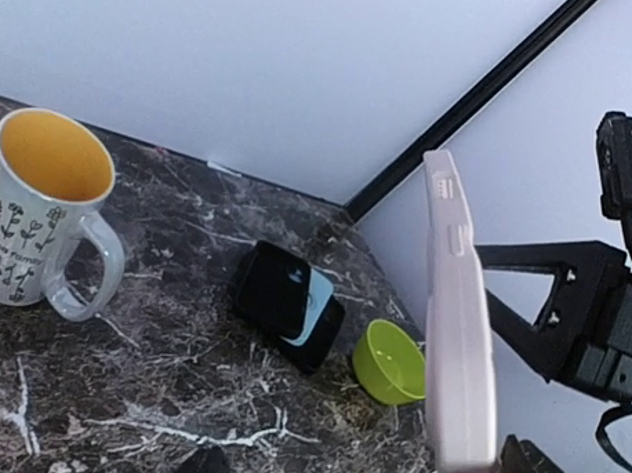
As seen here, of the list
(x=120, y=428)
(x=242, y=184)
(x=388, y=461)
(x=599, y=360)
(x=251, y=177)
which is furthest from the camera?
(x=251, y=177)

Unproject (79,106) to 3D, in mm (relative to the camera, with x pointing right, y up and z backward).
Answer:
(-284, 150, -502)

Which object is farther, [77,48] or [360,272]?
[360,272]

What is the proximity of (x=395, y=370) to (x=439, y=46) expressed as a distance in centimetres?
49.9

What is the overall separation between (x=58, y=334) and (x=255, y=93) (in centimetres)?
41.6

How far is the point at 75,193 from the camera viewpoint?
0.306 meters

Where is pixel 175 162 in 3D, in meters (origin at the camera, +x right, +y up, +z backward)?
(-0.180, 0.094, -0.586)

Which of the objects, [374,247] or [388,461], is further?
[374,247]

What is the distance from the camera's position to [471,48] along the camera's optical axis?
0.733 m

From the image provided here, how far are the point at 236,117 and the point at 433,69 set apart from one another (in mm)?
342

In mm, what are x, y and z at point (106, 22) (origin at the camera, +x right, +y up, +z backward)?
(-229, 225, -440)

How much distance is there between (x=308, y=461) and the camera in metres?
0.410

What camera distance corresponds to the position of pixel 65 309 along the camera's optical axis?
30.6cm

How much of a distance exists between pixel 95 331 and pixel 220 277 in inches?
7.03

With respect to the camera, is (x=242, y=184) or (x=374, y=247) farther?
(x=374, y=247)

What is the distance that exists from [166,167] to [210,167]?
0.284 feet

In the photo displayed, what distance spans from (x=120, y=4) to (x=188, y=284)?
30.2 cm

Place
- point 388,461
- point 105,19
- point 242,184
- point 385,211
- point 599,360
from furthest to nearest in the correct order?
1. point 385,211
2. point 242,184
3. point 388,461
4. point 105,19
5. point 599,360

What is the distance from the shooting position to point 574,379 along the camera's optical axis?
0.535 feet

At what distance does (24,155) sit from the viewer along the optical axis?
28.6 cm

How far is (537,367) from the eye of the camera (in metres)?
0.183

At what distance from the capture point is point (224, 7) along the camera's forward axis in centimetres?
49.4

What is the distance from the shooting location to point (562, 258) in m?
0.197
